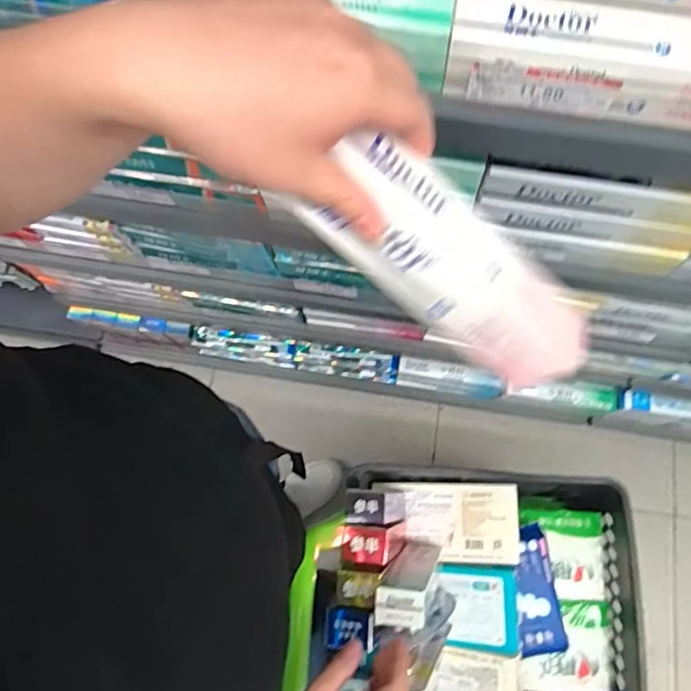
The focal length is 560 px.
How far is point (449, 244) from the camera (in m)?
0.33
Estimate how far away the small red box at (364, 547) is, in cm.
70.4
